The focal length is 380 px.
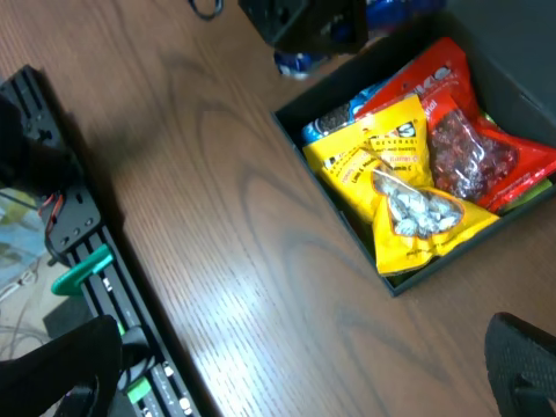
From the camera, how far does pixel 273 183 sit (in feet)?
1.388

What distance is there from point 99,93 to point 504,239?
535 millimetres

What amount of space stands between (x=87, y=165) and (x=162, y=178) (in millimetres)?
120

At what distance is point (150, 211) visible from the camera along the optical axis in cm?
46.0

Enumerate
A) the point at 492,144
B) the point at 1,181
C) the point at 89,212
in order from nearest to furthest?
the point at 492,144
the point at 1,181
the point at 89,212

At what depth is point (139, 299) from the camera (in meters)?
0.412

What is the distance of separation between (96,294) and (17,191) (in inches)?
5.79

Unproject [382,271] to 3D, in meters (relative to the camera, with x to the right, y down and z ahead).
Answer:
(0.082, 0.049, 0.289)

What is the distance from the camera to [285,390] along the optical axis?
364 millimetres

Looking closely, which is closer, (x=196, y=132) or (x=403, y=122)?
(x=403, y=122)

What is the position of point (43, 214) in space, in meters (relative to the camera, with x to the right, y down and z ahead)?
(-0.283, 0.008, 0.467)

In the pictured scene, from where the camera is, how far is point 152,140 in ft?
1.597

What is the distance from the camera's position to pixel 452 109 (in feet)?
1.022

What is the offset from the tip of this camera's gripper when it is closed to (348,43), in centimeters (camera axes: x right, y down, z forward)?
(4.6, -15.4, 17.5)

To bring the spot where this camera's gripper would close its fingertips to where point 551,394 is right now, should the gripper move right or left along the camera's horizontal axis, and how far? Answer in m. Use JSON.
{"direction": "right", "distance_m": 0.044}

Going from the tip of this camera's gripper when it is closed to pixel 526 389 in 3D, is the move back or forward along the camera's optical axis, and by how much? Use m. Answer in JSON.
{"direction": "back", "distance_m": 0.022}

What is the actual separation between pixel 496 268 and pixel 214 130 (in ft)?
1.120

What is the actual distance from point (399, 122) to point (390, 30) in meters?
0.088

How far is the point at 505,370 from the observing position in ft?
0.261

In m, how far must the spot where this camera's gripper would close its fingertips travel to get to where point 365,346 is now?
0.287

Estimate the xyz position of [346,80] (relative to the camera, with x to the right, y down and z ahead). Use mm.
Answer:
(68, -126, 365)

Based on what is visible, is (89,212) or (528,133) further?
(89,212)

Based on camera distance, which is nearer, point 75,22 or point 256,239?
point 256,239

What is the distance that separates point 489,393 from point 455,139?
22.2 centimetres

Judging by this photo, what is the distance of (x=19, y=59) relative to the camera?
601 mm

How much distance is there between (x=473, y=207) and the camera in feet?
0.975

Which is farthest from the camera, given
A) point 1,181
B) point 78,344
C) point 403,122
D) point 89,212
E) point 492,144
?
point 89,212
